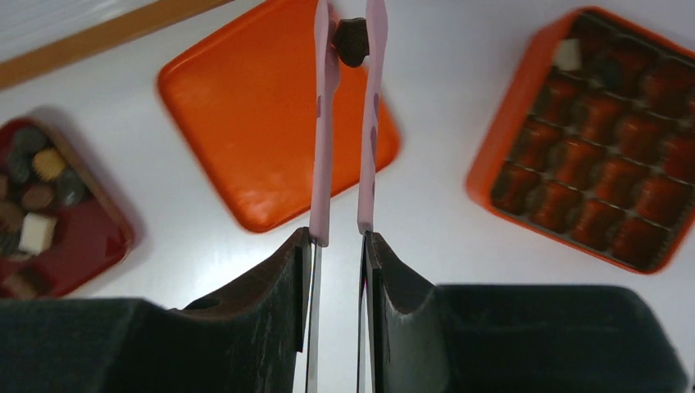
Q: Please estimate how far the surface at (475,376) lies from the surface at (87,82).
A: ~43.0 cm
Q: Estimate the camera's range to the surface at (215,78).
A: ~34.1 cm
Q: I need to know if the surface at (329,315) is closer than 20 cm to the camera. Answer yes or no.
A: no
Q: how far away is the surface at (616,261) from the camera in this shot
A: ~32.2 cm
Q: Find the depth of the surface at (87,82).
A: ~34.1 cm
Q: how far apart the surface at (329,315) and the surface at (335,363)
A: ~5.9 cm
Q: What distance separates the surface at (475,376) from the camera?
A: ~3.0 cm
